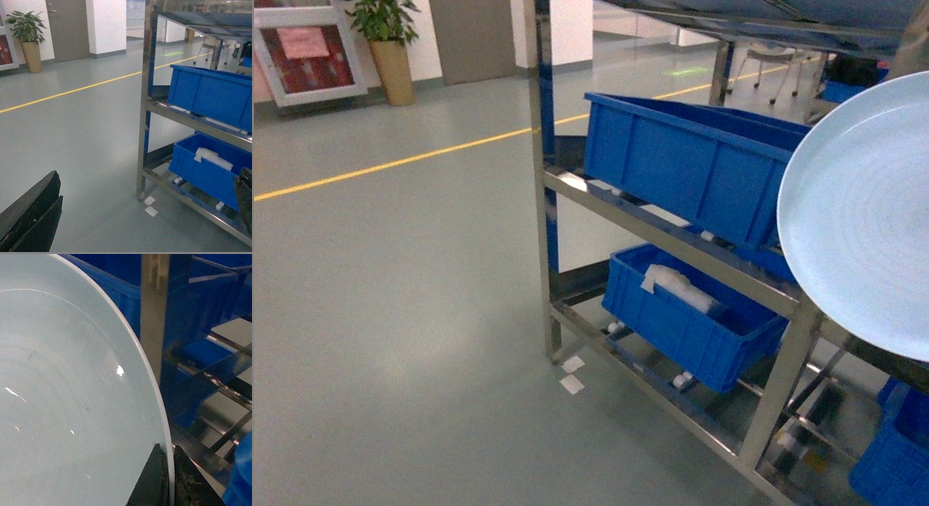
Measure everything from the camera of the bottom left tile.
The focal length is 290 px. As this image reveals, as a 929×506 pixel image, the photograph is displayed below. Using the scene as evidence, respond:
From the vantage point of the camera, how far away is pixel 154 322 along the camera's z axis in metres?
0.336

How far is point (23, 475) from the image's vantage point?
129 millimetres

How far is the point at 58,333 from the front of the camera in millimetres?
123

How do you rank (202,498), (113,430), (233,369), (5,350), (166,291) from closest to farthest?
(202,498) → (113,430) → (5,350) → (166,291) → (233,369)

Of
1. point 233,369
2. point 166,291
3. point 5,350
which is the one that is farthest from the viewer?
point 233,369

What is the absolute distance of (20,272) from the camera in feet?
0.404

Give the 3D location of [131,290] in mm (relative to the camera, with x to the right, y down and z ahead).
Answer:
(10, -146, 470)

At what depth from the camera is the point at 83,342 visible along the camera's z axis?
11.7cm

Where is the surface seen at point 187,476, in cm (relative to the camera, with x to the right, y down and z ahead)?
(1.7, 2.7, 7.8)

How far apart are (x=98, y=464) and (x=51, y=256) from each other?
0.263 feet

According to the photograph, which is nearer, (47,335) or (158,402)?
(158,402)

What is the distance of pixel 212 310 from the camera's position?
736mm

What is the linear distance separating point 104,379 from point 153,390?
32 millimetres

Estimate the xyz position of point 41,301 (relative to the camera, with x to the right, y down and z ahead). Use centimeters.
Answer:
(-3.6, -3.3, 12.5)

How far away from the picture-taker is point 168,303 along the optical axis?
309mm

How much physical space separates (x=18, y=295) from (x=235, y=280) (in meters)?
0.755

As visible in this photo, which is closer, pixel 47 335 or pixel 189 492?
pixel 189 492

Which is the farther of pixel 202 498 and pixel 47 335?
pixel 47 335

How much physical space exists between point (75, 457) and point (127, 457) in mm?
25

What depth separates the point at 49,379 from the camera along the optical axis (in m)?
0.126

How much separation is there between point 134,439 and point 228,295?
2.543 ft

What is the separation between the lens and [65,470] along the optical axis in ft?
0.394

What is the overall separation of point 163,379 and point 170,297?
5.04 inches
